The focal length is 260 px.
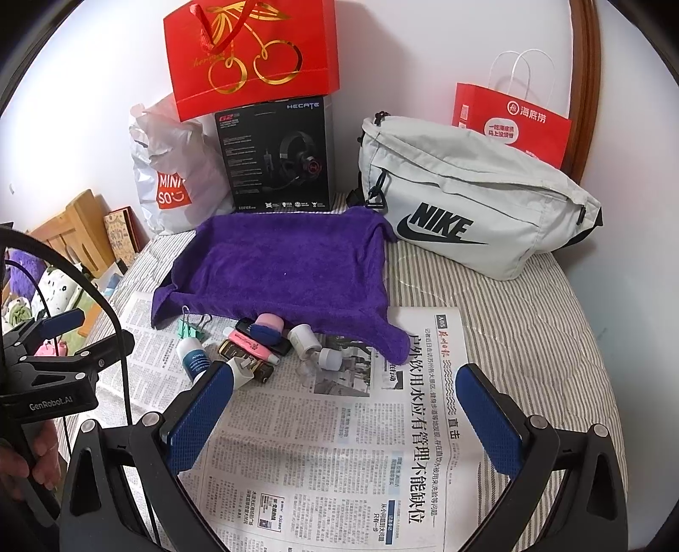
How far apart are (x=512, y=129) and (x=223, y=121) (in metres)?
0.528

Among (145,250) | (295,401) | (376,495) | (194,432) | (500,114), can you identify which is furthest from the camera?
(145,250)

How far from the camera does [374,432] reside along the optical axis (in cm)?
22.9

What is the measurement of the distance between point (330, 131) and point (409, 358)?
0.429 meters

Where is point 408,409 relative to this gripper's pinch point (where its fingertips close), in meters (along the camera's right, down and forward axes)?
(0.066, 0.089, 0.117)

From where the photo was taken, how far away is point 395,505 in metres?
0.177

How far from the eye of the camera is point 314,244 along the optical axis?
431 mm

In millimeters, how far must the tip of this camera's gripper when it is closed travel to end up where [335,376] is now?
162

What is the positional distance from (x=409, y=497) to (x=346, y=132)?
60.1cm

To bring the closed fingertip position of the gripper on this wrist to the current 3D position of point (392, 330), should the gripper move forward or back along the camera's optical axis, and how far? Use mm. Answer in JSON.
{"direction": "forward", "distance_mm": 151}

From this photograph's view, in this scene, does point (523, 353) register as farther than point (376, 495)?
Yes

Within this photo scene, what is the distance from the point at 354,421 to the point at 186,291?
0.317m

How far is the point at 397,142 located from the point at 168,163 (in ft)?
1.283

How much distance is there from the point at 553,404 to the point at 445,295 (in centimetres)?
22.0

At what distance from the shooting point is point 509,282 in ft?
1.211

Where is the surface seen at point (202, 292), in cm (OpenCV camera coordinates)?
(-22.2, 0.5, 36.5)

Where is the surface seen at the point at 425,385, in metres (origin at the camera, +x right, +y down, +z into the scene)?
(0.088, 0.106, 0.263)

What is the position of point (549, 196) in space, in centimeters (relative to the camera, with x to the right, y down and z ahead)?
(27.9, -12.7, 25.9)

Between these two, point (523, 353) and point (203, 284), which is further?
point (203, 284)

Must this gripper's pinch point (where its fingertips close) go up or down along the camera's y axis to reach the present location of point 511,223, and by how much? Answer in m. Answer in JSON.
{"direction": "up", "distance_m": 0.127}

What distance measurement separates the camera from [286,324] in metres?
0.315

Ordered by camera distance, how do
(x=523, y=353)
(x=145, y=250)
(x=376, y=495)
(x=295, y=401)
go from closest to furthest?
(x=376, y=495) < (x=295, y=401) < (x=523, y=353) < (x=145, y=250)

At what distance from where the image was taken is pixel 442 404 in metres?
0.246

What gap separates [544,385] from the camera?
0.244m

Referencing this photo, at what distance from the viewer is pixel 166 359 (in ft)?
0.951

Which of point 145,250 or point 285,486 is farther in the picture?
point 145,250

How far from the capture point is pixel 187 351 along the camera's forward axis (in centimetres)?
26.0
